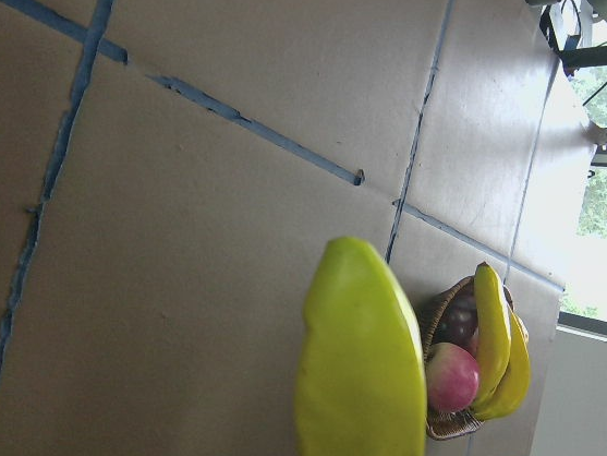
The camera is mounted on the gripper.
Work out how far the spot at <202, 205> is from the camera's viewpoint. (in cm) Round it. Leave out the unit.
40
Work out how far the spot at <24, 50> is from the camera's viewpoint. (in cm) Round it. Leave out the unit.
30
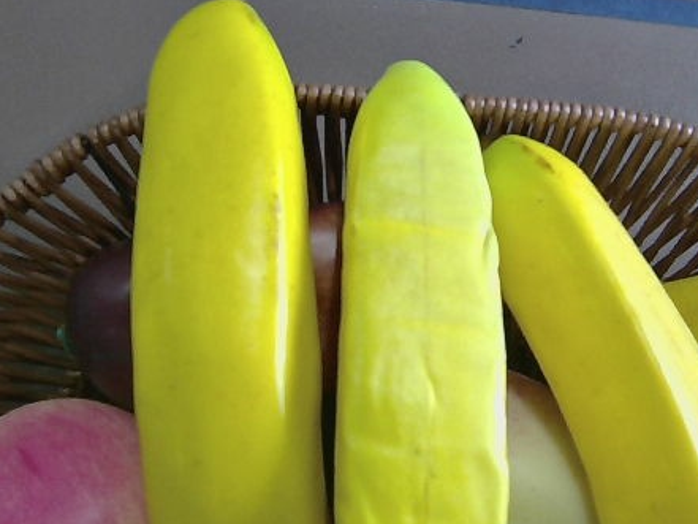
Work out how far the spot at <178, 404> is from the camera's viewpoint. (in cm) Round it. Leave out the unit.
14
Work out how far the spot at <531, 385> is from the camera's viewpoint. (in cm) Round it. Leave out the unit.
19
